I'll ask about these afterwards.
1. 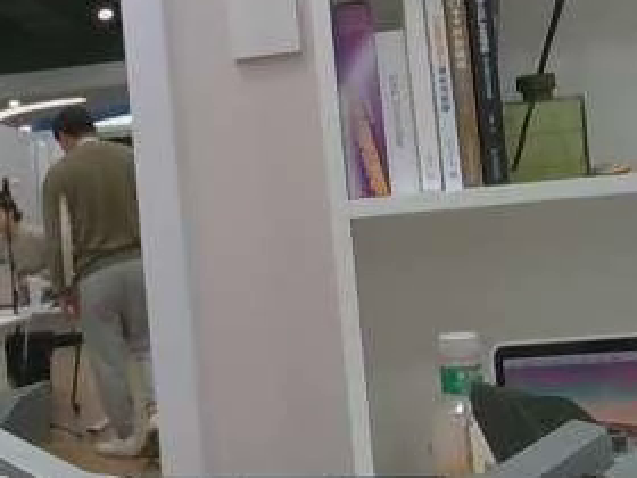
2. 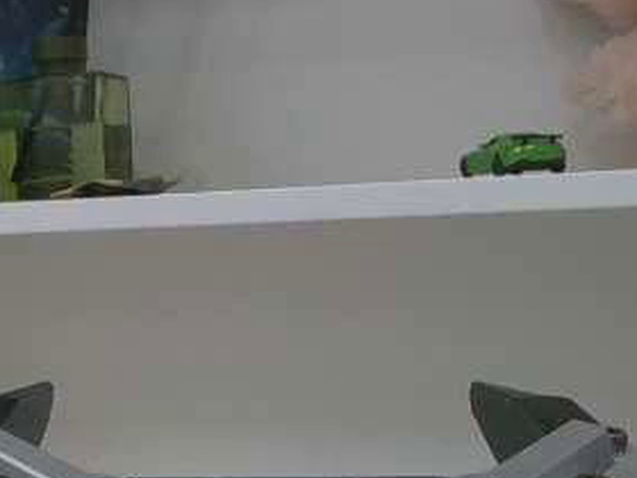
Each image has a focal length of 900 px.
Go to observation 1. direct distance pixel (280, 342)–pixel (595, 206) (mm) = 411
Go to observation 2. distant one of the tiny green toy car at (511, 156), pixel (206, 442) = pixel (206, 442)
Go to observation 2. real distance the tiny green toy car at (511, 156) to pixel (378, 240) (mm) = 215
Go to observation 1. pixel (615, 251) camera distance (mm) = 1110
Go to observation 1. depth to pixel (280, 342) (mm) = 1137
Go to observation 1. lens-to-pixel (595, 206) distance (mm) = 1106
